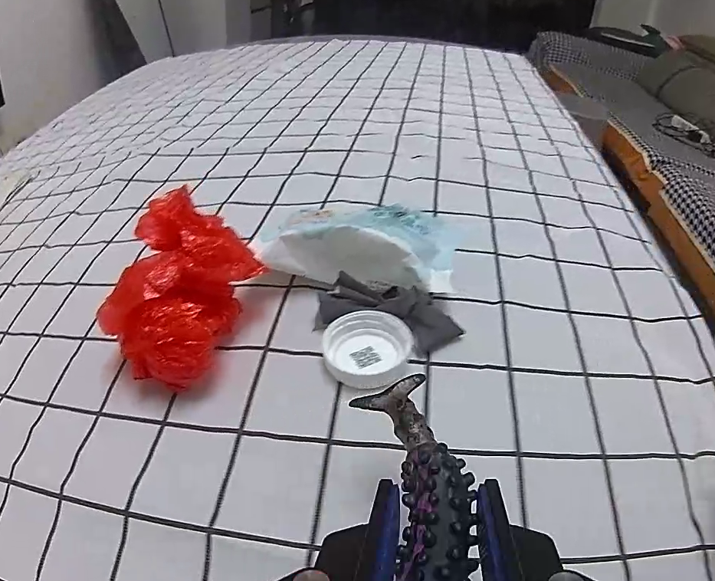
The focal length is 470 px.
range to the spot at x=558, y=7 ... 114.2 in
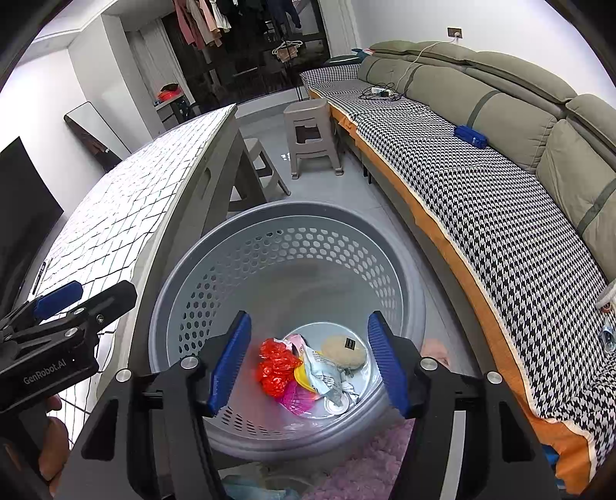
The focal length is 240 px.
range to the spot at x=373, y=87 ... 58.2 in
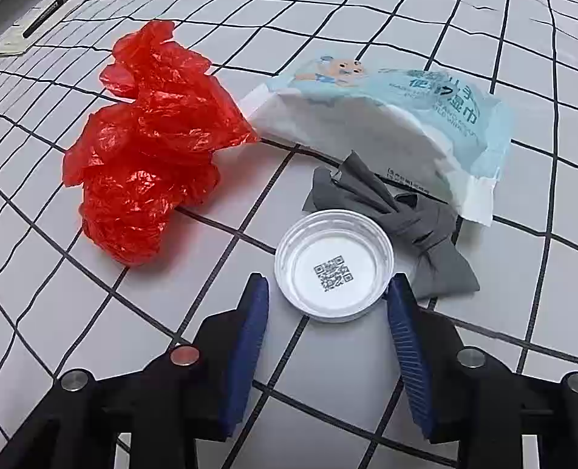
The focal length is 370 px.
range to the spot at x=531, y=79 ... 6.7 in
